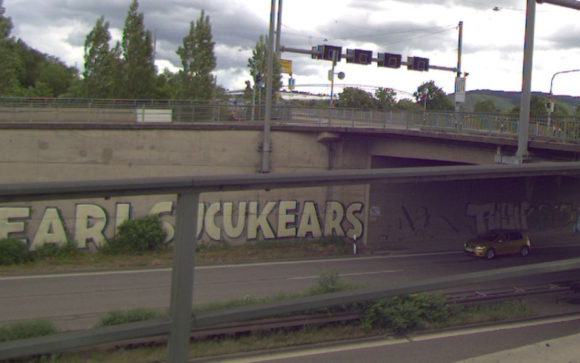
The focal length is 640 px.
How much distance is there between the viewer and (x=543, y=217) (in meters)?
45.0

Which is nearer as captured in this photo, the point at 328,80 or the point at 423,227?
the point at 328,80

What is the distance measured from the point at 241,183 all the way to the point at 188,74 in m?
12.5

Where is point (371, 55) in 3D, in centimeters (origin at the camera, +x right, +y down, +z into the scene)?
(744, -1100, 5767)

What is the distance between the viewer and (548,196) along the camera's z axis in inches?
1764

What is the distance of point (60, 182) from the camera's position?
32.2 m

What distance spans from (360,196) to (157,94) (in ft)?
67.8

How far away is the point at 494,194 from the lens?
42716mm

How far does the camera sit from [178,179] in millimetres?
34344

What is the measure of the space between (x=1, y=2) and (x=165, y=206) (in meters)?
18.1

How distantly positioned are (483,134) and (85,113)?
1896cm

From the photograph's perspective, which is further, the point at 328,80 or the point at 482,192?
the point at 482,192

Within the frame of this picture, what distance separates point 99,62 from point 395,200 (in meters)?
20.6

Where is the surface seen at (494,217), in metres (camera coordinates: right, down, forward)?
(13.93, 2.44, 42.84)

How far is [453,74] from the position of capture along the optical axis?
6153 cm

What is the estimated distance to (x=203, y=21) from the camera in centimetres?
4522

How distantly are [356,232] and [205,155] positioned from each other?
10.2 m

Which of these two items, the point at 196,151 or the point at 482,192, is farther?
the point at 482,192

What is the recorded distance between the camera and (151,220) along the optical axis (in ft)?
110

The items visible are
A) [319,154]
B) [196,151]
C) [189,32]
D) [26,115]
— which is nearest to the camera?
[26,115]

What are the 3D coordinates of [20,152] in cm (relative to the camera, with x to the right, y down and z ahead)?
(-1224, -138, 3153)

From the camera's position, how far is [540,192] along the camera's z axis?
44482 millimetres

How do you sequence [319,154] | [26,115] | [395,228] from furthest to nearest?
[395,228] > [319,154] > [26,115]
